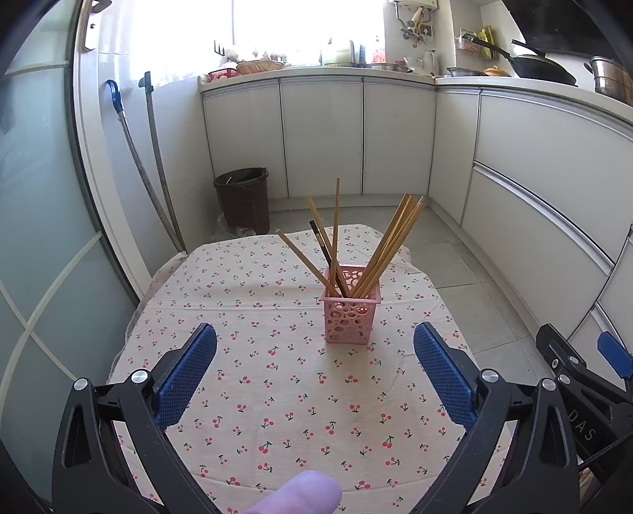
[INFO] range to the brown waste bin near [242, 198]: 0.984 meters
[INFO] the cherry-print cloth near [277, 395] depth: 0.293 meters
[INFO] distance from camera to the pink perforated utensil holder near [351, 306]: 0.310 meters
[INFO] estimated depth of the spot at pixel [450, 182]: 1.025 meters
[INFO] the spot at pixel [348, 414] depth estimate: 0.265 meters
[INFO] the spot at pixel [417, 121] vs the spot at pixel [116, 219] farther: the spot at pixel [417, 121]
